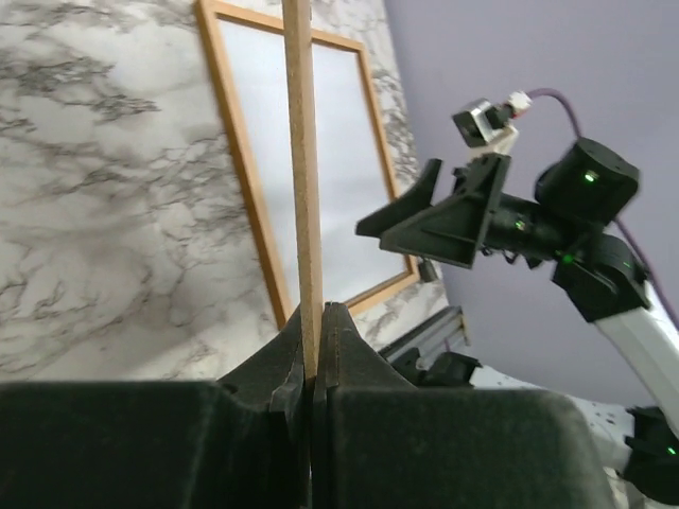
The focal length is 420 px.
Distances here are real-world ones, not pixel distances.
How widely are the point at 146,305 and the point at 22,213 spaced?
5.08 inches

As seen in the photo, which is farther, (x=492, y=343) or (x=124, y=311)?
(x=492, y=343)

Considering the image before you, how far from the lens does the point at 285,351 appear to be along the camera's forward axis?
0.095 meters

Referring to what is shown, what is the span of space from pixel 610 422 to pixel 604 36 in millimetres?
587

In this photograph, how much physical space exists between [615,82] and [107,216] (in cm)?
75.8

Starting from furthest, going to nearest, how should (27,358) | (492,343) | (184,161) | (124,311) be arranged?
(492,343) → (184,161) → (124,311) → (27,358)

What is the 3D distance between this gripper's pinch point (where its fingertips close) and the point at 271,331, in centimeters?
38.7

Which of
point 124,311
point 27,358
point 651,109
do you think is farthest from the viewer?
point 651,109

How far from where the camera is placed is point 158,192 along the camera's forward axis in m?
0.431

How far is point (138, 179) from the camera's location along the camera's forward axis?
1.365ft

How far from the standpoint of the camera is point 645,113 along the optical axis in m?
0.649

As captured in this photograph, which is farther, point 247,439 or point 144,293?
point 144,293

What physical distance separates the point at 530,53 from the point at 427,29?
0.215m

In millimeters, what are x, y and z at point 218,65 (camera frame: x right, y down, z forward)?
(-149, -233, 493)

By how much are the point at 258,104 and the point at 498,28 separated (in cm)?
49.3

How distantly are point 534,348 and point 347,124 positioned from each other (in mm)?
575

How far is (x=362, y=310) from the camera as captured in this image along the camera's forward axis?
2.099 feet

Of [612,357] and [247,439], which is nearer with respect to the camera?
[247,439]

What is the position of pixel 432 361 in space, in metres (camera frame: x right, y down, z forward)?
(0.175, 0.197, 0.806)

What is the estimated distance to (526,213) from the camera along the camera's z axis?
1.327 ft

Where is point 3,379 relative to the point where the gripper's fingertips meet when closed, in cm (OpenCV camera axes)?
(-25.4, 7.3, 16.7)

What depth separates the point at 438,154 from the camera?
862mm

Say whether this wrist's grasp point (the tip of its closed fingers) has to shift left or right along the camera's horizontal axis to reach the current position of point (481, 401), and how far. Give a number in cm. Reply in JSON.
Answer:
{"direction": "right", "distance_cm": 1.8}

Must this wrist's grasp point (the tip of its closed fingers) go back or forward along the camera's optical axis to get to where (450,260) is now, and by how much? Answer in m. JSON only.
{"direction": "forward", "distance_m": 0.210}

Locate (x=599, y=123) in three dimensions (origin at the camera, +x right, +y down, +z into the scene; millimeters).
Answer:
(431, -228, 688)

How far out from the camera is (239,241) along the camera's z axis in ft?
1.643

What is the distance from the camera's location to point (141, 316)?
402mm
